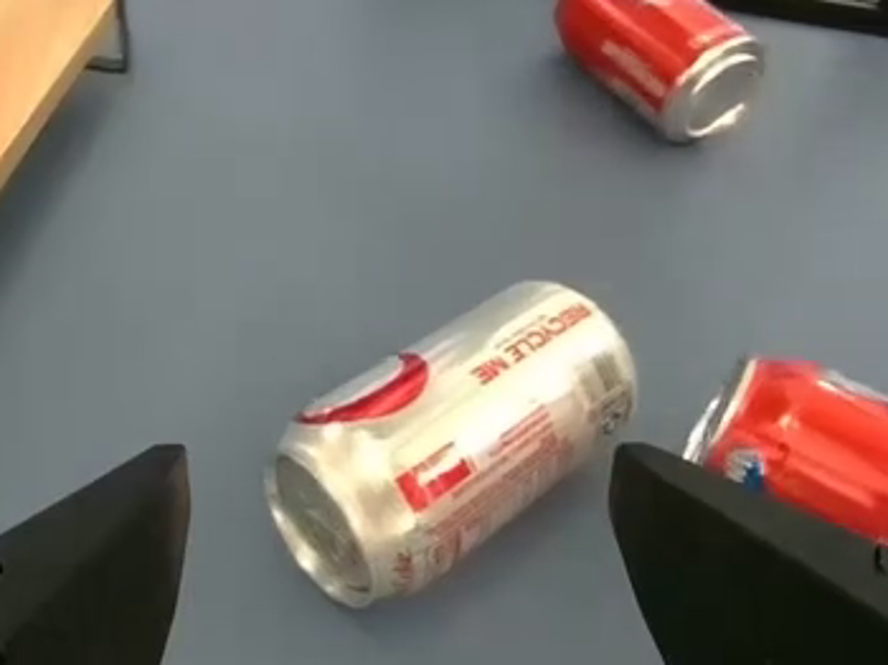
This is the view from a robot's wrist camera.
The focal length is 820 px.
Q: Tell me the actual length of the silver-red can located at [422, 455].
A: approximately 5.0 inches
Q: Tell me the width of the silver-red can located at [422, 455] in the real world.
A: approximately 2.4 inches
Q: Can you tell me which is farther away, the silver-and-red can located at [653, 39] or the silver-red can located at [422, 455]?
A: the silver-and-red can
